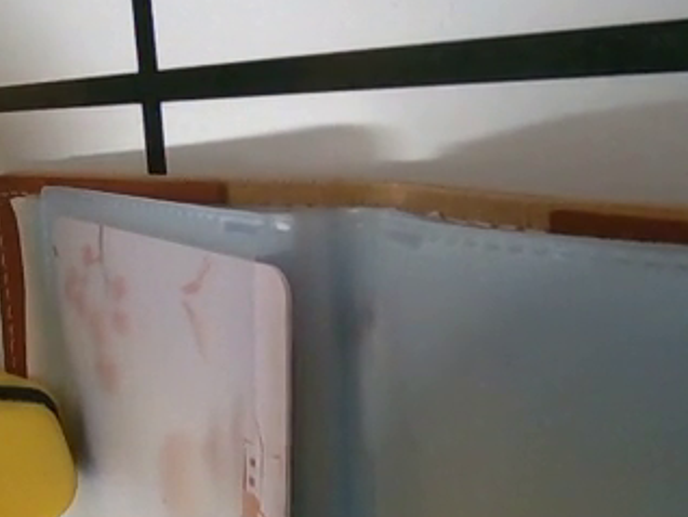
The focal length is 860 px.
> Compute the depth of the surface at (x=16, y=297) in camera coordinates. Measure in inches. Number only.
5.5
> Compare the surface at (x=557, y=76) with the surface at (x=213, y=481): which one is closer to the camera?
surface at (x=557, y=76)
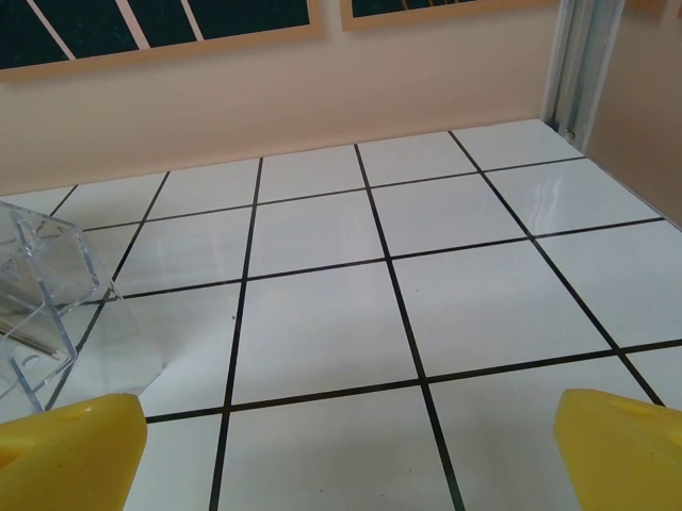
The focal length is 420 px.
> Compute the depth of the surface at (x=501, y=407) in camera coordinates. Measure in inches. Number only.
7.7
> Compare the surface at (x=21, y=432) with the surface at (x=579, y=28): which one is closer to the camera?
surface at (x=21, y=432)
